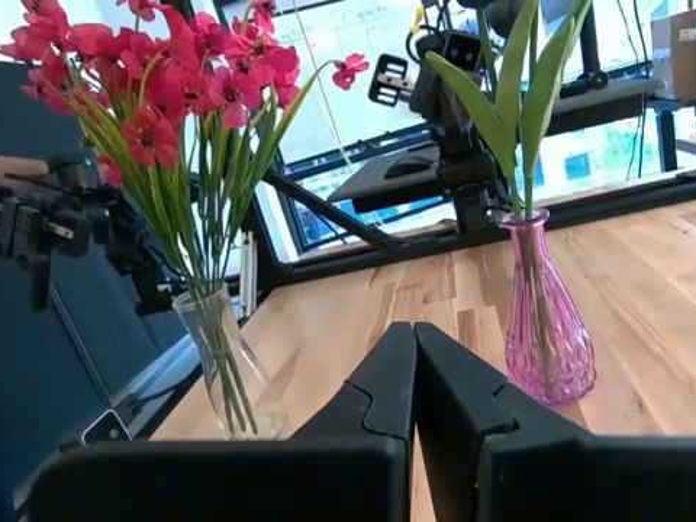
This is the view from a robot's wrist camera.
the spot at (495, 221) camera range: 0.74m
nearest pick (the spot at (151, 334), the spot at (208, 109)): the spot at (208, 109)
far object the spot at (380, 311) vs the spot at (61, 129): the spot at (61, 129)
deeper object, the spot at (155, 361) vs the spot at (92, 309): the spot at (155, 361)
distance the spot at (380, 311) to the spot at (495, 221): 0.26m
